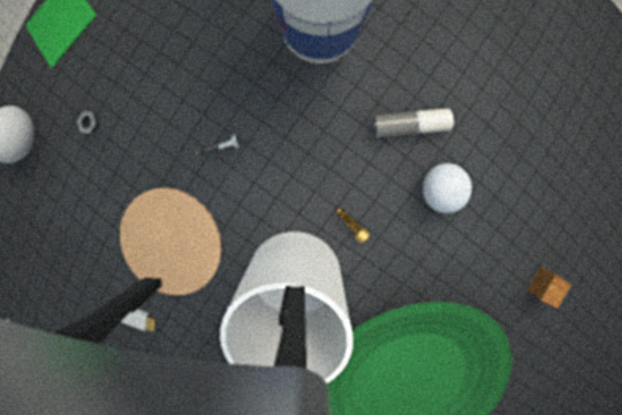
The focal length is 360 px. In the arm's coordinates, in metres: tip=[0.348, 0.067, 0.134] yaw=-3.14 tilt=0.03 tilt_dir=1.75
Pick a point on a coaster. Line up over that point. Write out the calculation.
Coaster: at (171, 239)
Where the gripper would land: (264, 214)
Error right in the image ≈ -0.086 m
Error up in the image ≈ -0.025 m
Image right, in the arm's axes = (cos(yaw), sin(yaw)) = (cos(-3.14), sin(-3.14)) = (-1.000, -0.002)
Image up, in the arm's axes = (-sin(yaw), cos(yaw)) = (0.002, -1.000)
Move = error right * image right + error up * image up = -0.086 * (-1.000, -0.002) + (-0.025) * (0.002, -1.000) = (0.086, 0.025) m
Target = tip + move = (0.348, 0.067) + (0.086, 0.025) = (0.434, 0.092) m
Distance to move = sqrt(0.086^2 + 0.025^2) = 0.090 m
Already lined up (within 0.02 m)? 0.090 >= 0.02, so no
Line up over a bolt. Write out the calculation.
Bolt: at (222, 146)
Where the gripper would land: (264, 214)
Error right in the image ≈ -0.034 m
Error up in the image ≈ 0.058 m
Image right, in the arm's axes = (cos(yaw), sin(yaw)) = (cos(-3.14), sin(-3.14)) = (-1.000, -0.002)
Image up, in the arm's axes = (-sin(yaw), cos(yaw)) = (0.002, -1.000)
Move = error right * image right + error up * image up = -0.034 * (-1.000, -0.002) + 0.058 * (0.002, -1.000) = (0.034, -0.058) m
Target = tip + move = (0.348, 0.067) + (0.034, -0.058) = (0.382, 0.009) m
Distance to move = sqrt(0.034^2 + (-0.058)^2) = 0.067 m
Already lined up (within 0.02 m)? 0.067 >= 0.02, so no
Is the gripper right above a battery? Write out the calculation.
Battery: at (412, 122)
Where the gripper would land: (264, 214)
Error right in the image ≈ 0.119 m
Error up in the image ≈ 0.079 m
Image right, in the arm's axes = (cos(yaw), sin(yaw)) = (cos(-3.14), sin(-3.14)) = (-1.000, -0.002)
Image up, in the arm's axes = (-sin(yaw), cos(yaw)) = (0.002, -1.000)
Move = error right * image right + error up * image up = 0.119 * (-1.000, -0.002) + 0.079 * (0.002, -1.000) = (-0.119, -0.079) m
Target = tip + move = (0.348, 0.067) + (-0.119, -0.079) = (0.229, -0.012) m
Distance to move = sqrt((-0.119)^2 + (-0.079)^2) = 0.143 m
Lined up (within 0.02 m)? 0.143 >= 0.02, so no
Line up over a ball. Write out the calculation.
Ball: at (447, 187)
Where the gripper would land: (264, 214)
Error right in the image ≈ 0.144 m
Error up in the image ≈ 0.030 m
Image right, in the arm's axes = (cos(yaw), sin(yaw)) = (cos(-3.14), sin(-3.14)) = (-1.000, -0.002)
Image up, in the arm's axes = (-sin(yaw), cos(yaw)) = (0.002, -1.000)
Move = error right * image right + error up * image up = 0.144 * (-1.000, -0.002) + 0.030 * (0.002, -1.000) = (-0.144, -0.030) m
Target = tip + move = (0.348, 0.067) + (-0.144, -0.030) = (0.204, 0.037) m
Distance to move = sqrt((-0.144)^2 + (-0.030)^2) = 0.147 m
Already lined up (within 0.02 m)? 0.147 >= 0.02, so no
